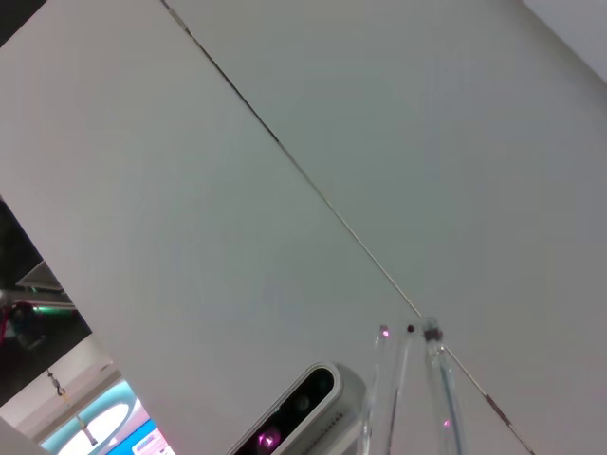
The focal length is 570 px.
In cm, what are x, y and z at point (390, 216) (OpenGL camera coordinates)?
(9.9, 1.5, -70.5)

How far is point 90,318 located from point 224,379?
20.2 cm

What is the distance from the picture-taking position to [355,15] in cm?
72.9

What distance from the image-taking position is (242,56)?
29.63 inches

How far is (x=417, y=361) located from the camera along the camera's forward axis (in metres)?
0.69

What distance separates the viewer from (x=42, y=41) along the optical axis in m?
0.81

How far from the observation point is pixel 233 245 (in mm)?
739

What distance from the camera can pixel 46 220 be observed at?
2.600 ft

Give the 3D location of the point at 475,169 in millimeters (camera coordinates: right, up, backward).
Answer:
(199, 72, -691)

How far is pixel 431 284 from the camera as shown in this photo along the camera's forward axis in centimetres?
69.1

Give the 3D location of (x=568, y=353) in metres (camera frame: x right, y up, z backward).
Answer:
(0.295, -0.142, -0.662)

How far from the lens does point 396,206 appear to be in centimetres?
70.5

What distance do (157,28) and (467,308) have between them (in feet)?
1.77

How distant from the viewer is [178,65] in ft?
2.52

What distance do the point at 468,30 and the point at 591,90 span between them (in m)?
0.16

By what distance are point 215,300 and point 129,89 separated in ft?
1.01

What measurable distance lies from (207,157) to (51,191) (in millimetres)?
227

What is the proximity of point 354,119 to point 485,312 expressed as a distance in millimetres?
282
